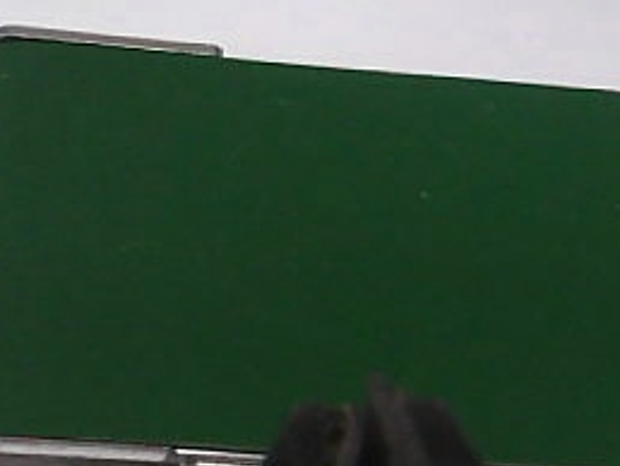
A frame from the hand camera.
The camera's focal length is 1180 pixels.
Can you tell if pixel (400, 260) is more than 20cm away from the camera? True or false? true
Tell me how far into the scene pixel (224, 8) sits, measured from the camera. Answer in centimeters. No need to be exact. 52cm
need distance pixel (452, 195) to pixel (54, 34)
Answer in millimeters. 146mm
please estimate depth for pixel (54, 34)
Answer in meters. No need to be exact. 0.40m
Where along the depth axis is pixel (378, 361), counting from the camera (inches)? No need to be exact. 13in
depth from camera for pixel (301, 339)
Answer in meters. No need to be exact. 0.34m
